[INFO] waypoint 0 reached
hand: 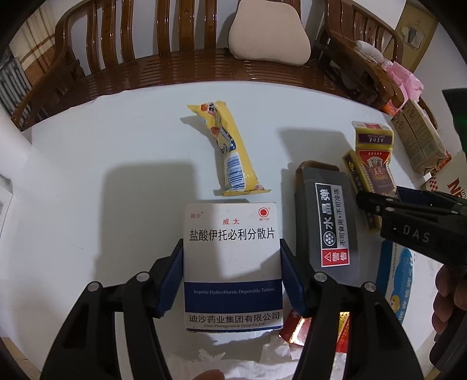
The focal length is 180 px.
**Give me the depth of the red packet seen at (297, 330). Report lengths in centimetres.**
9.4 cm

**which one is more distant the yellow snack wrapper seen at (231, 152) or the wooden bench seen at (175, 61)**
the wooden bench

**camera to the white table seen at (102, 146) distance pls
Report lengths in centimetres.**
16.7 cm

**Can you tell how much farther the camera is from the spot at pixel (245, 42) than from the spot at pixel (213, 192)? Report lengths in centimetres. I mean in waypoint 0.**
43.6 cm

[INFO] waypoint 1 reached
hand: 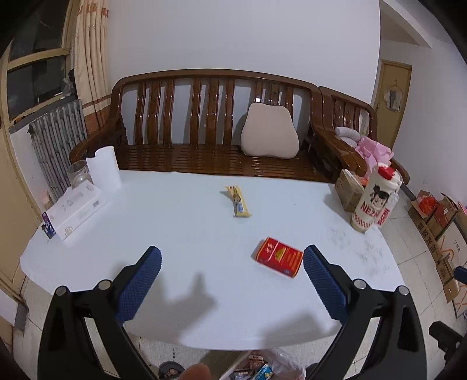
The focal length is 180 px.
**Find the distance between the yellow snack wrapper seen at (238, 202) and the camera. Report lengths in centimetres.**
44.5 cm

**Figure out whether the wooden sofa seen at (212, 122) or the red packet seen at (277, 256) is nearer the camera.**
the red packet

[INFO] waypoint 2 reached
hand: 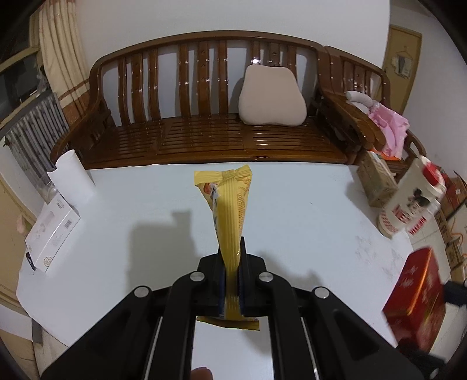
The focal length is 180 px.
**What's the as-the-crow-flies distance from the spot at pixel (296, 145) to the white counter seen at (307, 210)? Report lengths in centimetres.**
63.1 cm

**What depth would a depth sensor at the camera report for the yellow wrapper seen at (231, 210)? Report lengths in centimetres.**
10.5 cm

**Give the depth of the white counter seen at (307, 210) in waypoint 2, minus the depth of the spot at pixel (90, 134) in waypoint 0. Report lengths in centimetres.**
17.5 cm

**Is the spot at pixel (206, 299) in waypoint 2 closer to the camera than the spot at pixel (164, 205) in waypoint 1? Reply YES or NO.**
YES

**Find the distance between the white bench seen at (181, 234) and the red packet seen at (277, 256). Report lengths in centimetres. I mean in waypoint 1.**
21.2 cm

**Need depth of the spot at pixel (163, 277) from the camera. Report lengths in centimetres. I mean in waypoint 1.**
29.8 cm

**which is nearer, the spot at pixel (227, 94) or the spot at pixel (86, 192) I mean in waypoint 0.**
the spot at pixel (86, 192)

